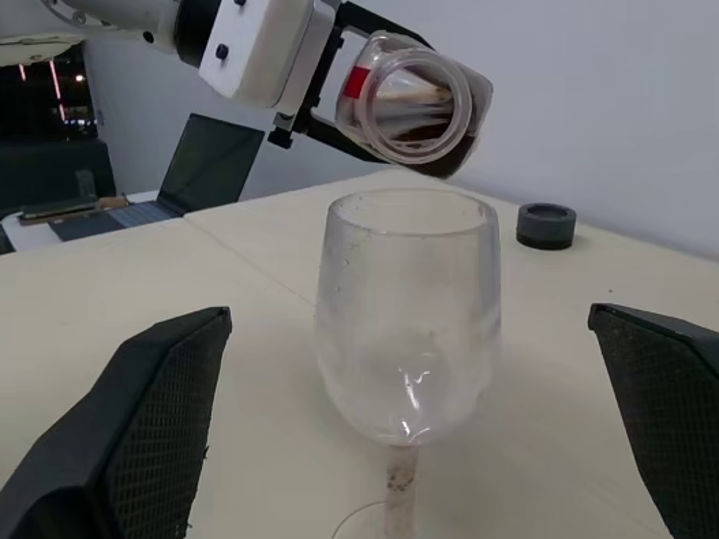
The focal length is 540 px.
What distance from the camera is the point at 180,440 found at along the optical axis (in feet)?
0.25

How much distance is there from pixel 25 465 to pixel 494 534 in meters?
0.25

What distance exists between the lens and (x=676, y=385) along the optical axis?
78 millimetres

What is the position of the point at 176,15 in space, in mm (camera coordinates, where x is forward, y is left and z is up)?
(231, 79, 109)

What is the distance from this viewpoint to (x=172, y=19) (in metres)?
0.23

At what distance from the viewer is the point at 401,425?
182 millimetres

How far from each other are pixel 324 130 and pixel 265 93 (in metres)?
0.07

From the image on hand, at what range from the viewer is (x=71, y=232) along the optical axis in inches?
35.53

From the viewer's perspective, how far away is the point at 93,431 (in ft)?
0.20

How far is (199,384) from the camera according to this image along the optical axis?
84 millimetres

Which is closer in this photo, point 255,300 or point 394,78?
point 394,78

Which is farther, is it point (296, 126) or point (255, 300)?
point (255, 300)

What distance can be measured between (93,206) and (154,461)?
3.457 ft

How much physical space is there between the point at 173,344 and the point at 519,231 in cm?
55.7

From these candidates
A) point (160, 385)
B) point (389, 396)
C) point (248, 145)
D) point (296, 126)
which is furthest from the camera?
point (248, 145)

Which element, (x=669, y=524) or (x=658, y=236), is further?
(x=658, y=236)

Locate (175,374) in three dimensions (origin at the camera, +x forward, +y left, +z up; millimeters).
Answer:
(75, 26, -15)

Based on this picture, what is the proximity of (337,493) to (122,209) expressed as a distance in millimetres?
858

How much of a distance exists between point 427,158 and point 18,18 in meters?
0.18

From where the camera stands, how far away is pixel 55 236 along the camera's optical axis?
2.926 feet

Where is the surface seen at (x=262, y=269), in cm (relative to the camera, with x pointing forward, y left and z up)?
(54.3, 9.9, -0.1)

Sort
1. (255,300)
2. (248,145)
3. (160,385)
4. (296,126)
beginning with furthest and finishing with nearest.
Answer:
(248,145) → (255,300) → (296,126) → (160,385)

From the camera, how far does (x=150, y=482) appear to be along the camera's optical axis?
0.07m
